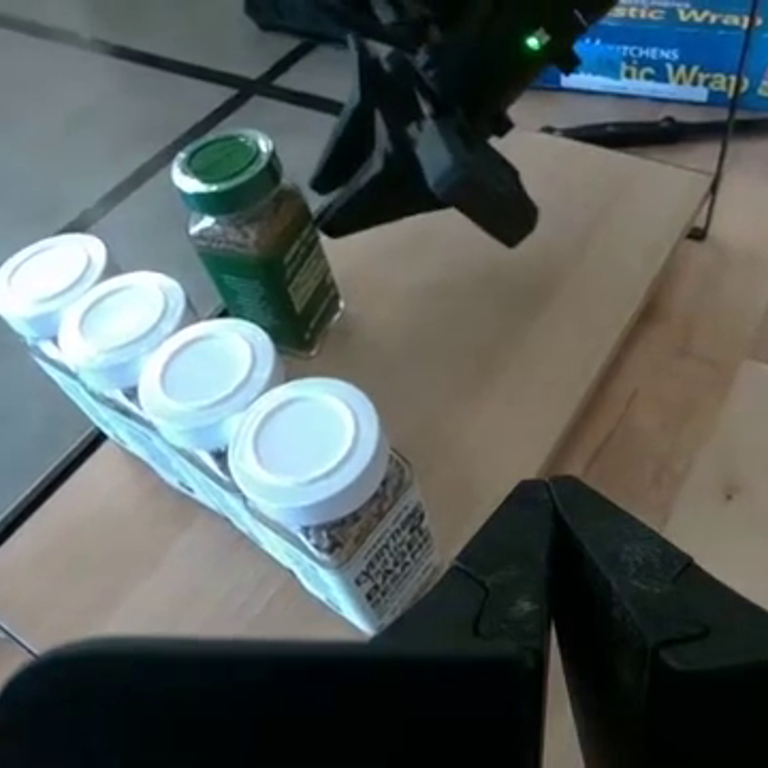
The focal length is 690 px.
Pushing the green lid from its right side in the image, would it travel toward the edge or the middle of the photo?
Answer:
the edge
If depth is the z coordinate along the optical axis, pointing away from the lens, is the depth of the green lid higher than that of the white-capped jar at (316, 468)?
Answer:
yes
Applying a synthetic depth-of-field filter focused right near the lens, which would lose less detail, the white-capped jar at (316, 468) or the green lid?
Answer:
the white-capped jar
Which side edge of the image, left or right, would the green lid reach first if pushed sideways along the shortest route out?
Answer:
left
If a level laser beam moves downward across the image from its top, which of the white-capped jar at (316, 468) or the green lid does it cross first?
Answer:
the green lid
